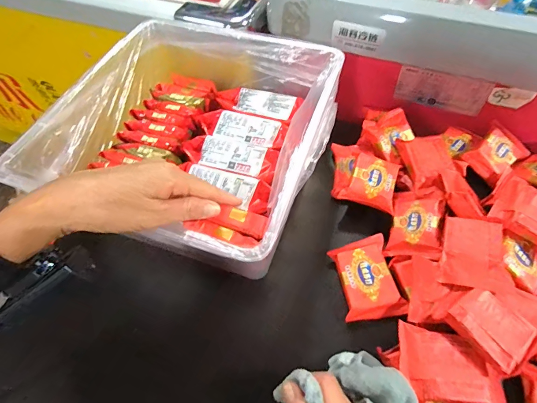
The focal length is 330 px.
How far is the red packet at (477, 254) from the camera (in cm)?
35.3
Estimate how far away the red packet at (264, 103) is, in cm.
49.6
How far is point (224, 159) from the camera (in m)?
0.429
